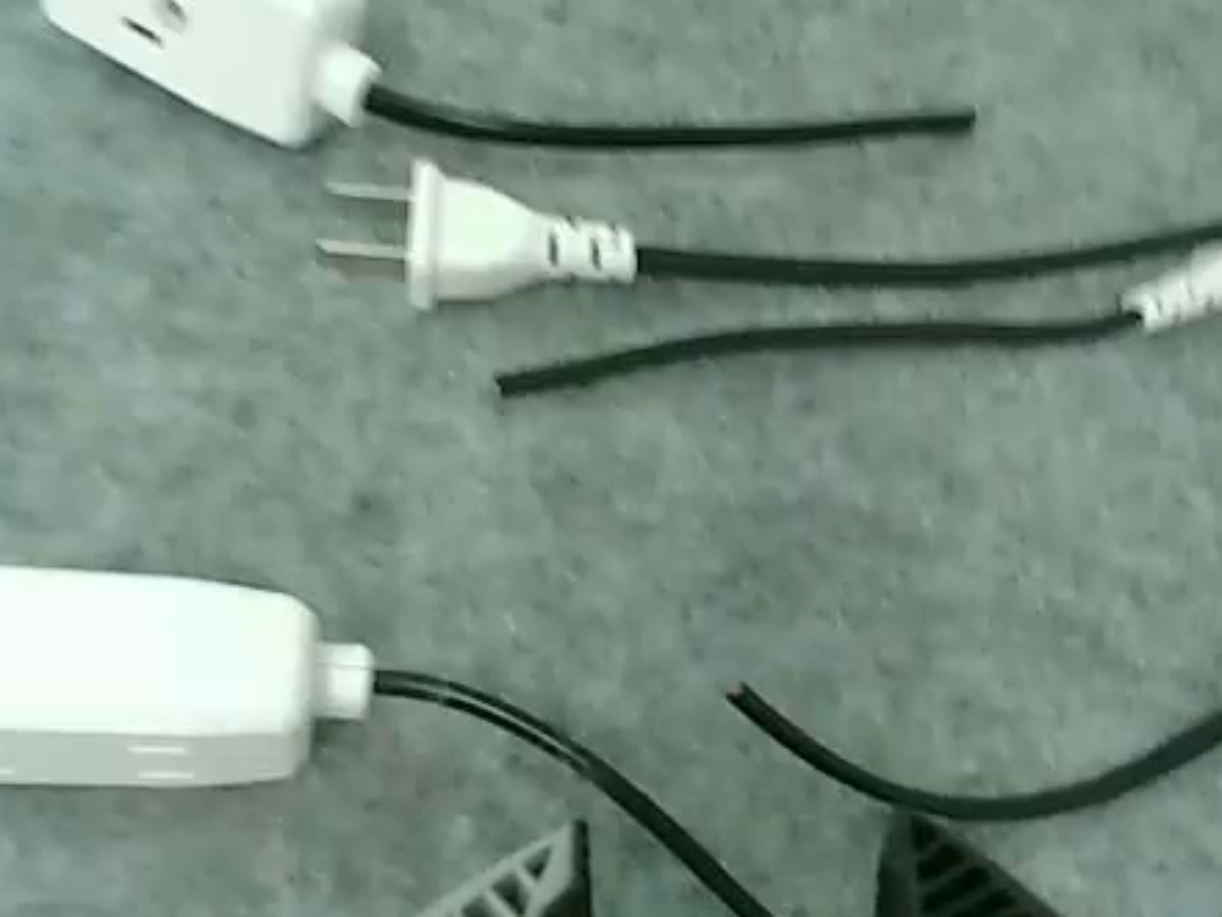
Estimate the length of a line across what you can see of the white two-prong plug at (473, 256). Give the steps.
Actual size ≈ 2.0 cm
Opposite edges: (458, 301), (496, 191)
Apparent size = √((496 − 458)² + (301 − 191)²) = 116 px
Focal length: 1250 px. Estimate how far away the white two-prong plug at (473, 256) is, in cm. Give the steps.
Depth = focal length × actual size ÷ apparent size = 1250 × 2.0 ÷ 116 = 21.6 cm
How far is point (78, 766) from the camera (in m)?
0.16
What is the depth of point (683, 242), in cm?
23.9
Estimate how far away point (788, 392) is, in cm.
22.9
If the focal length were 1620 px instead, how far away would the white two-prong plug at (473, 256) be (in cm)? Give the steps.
Depth = focal length × actual size ÷ apparent size = 1620 × 2.0 ÷ 116 = 27.9 cm
